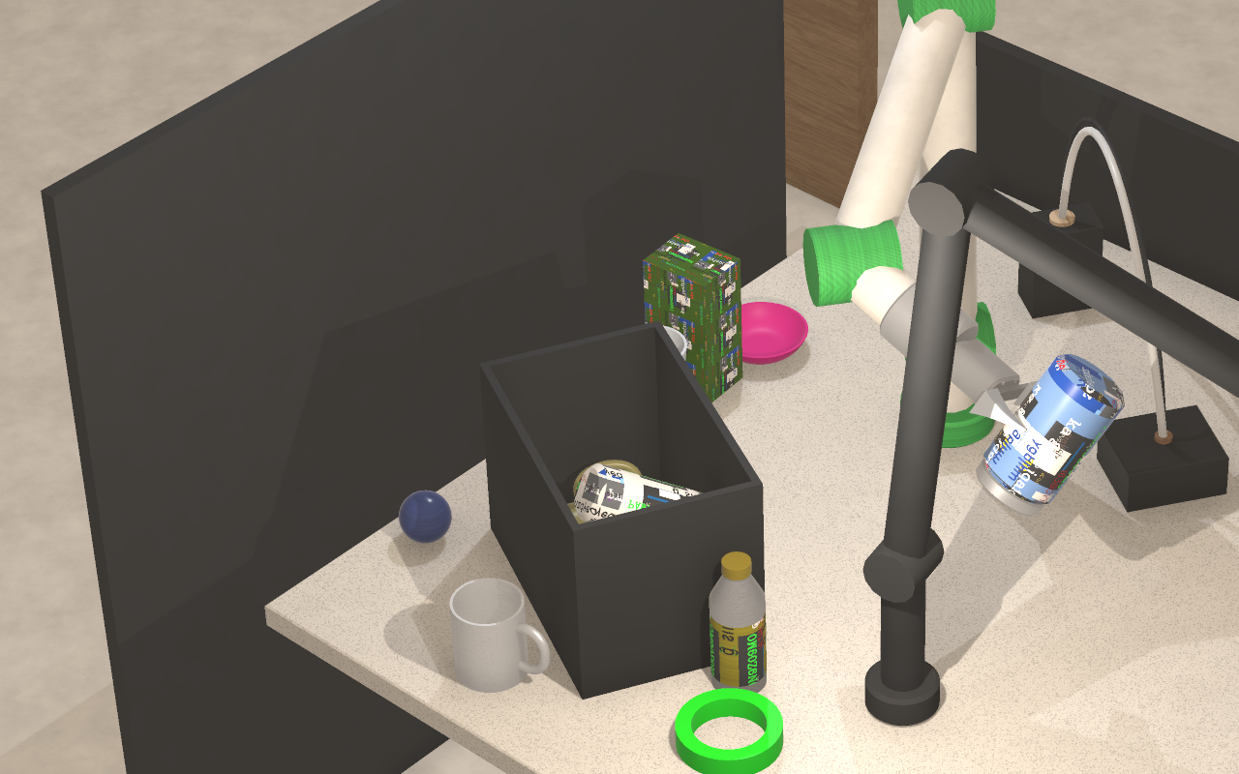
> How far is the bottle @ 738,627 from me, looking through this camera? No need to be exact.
Somewhere near 4.0 metres.
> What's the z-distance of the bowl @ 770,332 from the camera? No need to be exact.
Estimated at 4.6 metres.
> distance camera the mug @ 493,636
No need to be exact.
4.0 metres from the camera.
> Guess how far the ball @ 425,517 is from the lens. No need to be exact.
Depth: 4.2 metres.
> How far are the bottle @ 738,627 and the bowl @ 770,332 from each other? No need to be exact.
About 0.6 metres.
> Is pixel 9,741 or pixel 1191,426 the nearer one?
Pixel 1191,426 is nearer.
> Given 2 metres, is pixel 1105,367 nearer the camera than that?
No
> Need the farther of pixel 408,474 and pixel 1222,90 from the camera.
Pixel 1222,90 is deeper.
